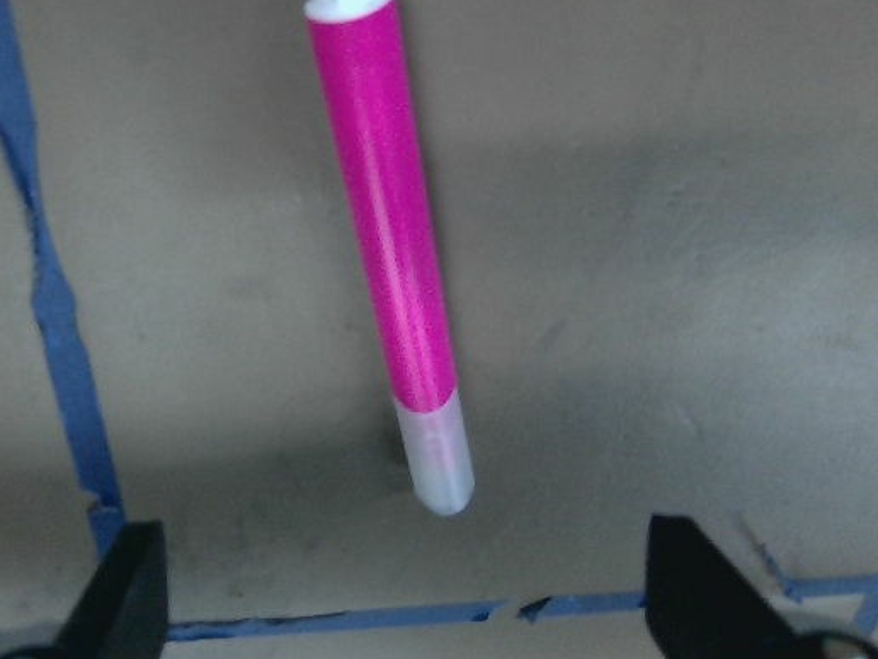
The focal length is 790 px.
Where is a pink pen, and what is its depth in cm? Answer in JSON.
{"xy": [353, 19], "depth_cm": 13.4}
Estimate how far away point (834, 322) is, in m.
0.185
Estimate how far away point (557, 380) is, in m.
0.187
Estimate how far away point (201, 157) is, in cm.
15.1
